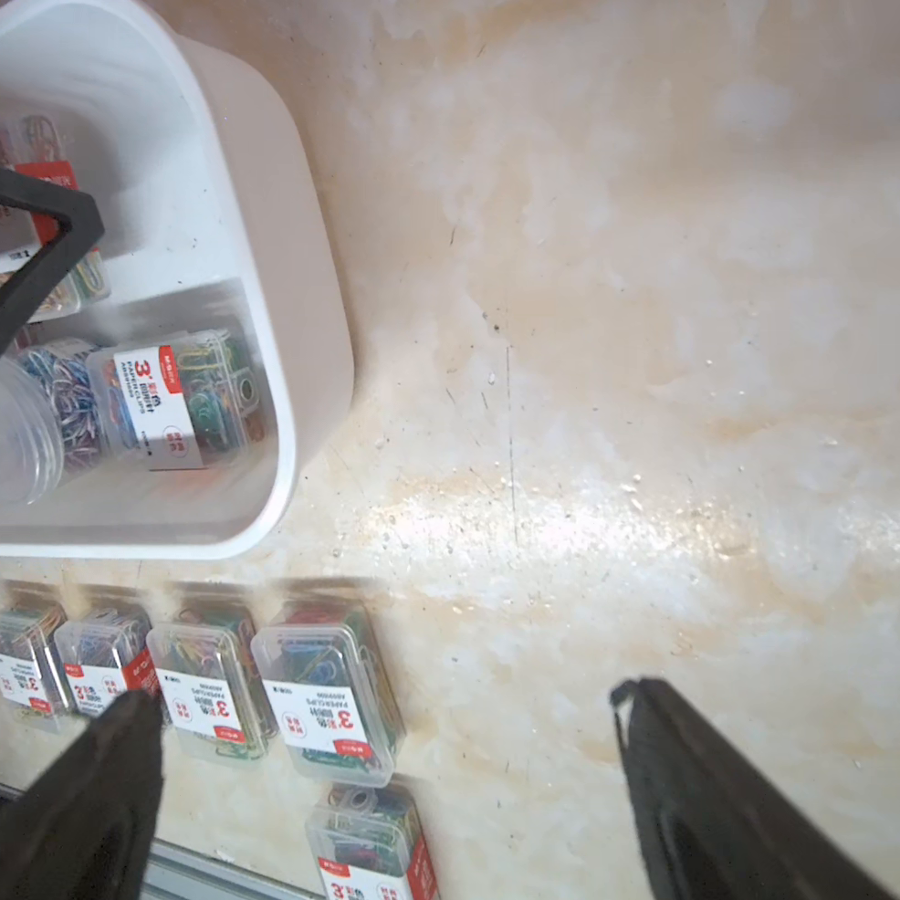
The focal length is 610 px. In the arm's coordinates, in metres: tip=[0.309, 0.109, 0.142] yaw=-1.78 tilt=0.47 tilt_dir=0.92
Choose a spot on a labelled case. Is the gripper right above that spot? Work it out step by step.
Labelled case: pixel (178, 399)
Going straight down, the gripper lands at: (553, 446)
Error right in the image ≈ -0.142 m
Error up in the image ≈ 0.005 m
Image right, in the arm's axes = (cos(yaw), sin(yaw)) = (cos(-1.78), sin(-1.78)) = (-0.208, -0.978)
Image up, in the arm's axes = (-sin(yaw), cos(yaw)) = (0.978, -0.208)
Move = error right · image right + error up · image up = -0.142 · (-0.208, -0.978) + 0.005 · (0.978, -0.208) = (0.034, 0.138) m
Goal = tip + move = (0.309, 0.109) + (0.034, 0.138) = (0.343, 0.247) m
Length of the move = √(0.034² + 0.138²) = 0.142 m
Lined up (within 0.02 m)? 0.142 ≥ 0.02, so no
